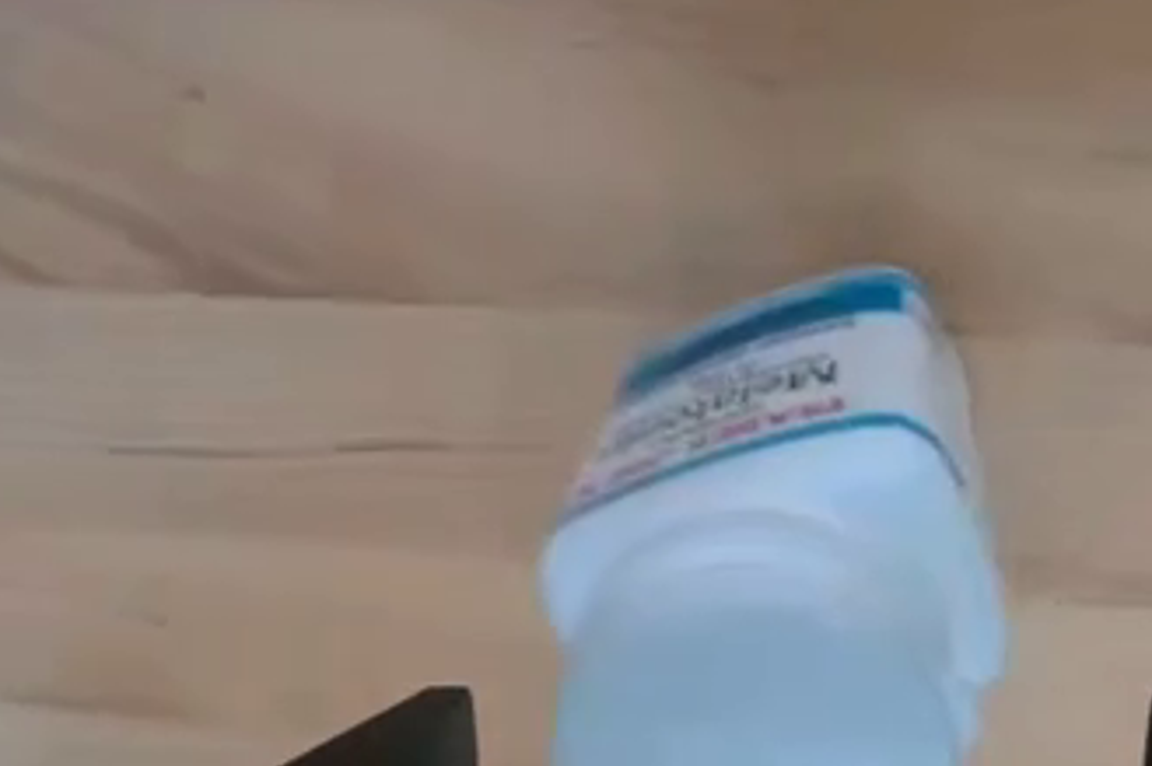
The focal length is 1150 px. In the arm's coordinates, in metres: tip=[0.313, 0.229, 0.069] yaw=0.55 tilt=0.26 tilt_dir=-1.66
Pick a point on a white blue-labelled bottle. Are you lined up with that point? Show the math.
White blue-labelled bottle: pixel (779, 582)
Going straight down, the gripper lands at: (826, 728)
Gap right in the picture ~ -0.005 m
Gap up in the picture ~ 0.017 m
Picture right, in the arm's axes = (cos(yaw), sin(yaw)) = (cos(0.55), sin(0.55)) = (0.853, 0.523)
Picture up, in the arm's axes = (-sin(yaw), cos(yaw)) = (-0.523, 0.853)
Move = gap right * picture right + gap up * picture up = -0.005 * (0.853, 0.523) + 0.017 * (-0.523, 0.853) = (-0.013, 0.012) m
Target = tip + move = (0.313, 0.229) + (-0.013, 0.012) = (0.300, 0.241) m
Length of the move = sqrt((-0.013)**2 + 0.012**2) = 0.018 m
Lined up (within 0.02 m)? 0.018 < 0.02, so yes
